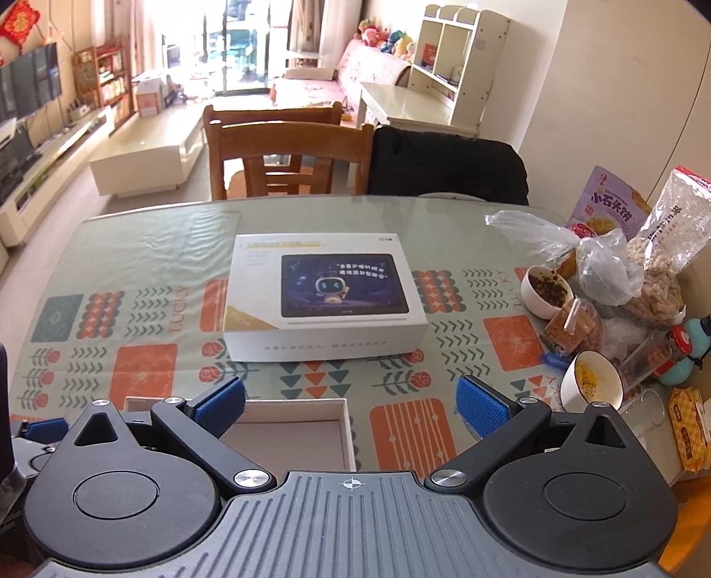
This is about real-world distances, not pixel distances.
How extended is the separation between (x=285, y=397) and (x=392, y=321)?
0.162m

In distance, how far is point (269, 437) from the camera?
0.350 metres

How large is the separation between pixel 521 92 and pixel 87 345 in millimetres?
1449

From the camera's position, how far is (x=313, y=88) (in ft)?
8.184

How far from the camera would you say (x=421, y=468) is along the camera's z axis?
0.354m

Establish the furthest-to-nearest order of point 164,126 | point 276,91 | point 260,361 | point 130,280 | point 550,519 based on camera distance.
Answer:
point 276,91, point 164,126, point 130,280, point 260,361, point 550,519

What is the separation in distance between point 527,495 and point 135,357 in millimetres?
485

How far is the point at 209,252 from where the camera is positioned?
0.538 meters

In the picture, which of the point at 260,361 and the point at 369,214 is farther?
the point at 369,214

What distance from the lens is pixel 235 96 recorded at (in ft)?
10.799

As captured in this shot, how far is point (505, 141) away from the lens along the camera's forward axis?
1.101 metres

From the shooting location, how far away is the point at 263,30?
2.893 metres

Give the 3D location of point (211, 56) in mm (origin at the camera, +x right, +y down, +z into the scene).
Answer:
(-1747, -3086, 3002)

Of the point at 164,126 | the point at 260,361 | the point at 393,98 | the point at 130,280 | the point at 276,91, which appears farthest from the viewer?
the point at 276,91

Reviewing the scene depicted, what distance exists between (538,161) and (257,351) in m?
1.054

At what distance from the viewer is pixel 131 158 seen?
1.595 metres

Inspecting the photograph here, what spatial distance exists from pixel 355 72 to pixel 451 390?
277.9 centimetres

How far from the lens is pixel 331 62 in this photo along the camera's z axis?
2863 millimetres

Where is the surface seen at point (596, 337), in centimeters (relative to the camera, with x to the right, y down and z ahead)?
(41.7, 5.7, 45.3)

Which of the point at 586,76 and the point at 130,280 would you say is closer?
the point at 130,280

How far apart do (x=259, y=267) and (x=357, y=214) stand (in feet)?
0.956

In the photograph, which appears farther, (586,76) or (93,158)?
(93,158)

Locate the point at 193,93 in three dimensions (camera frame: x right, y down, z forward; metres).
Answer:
(-1.438, -1.909, 2.306)
